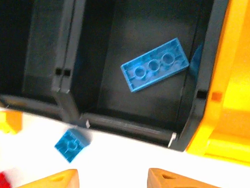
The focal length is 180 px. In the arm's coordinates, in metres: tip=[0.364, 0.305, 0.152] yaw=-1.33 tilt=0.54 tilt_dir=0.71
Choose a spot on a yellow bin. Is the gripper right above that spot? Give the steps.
Yellow bin: at (235, 91)
Where the gripper would land: (140, 139)
Error right in the picture ≈ 0.102 m
Error up in the picture ≈ 0.054 m
Picture right, in the arm's axes = (cos(yaw), sin(yaw)) = (cos(-1.33), sin(-1.33)) = (0.238, -0.971)
Picture up, in the arm's axes = (-sin(yaw), cos(yaw)) = (0.971, 0.238)
Move = error right × picture right + error up × picture up = 0.102 × (0.238, -0.971) + 0.054 × (0.971, 0.238) = (0.077, -0.086) m
Goal = tip + move = (0.364, 0.305) + (0.077, -0.086) = (0.441, 0.219) m
Length of the move = √(0.077² + (-0.086)²) = 0.115 m
Lined up (within 0.02 m)? 0.115 ≥ 0.02, so no
